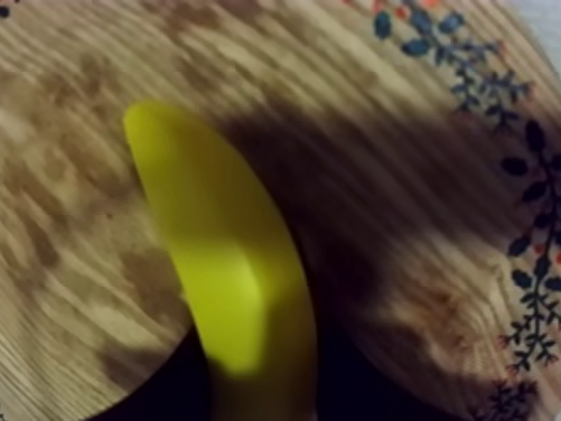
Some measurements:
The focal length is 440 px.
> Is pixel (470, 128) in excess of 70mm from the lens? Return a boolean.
true
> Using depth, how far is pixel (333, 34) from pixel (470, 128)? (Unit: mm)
50mm
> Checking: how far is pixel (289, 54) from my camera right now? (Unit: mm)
128mm
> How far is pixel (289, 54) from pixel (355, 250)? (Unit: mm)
66mm
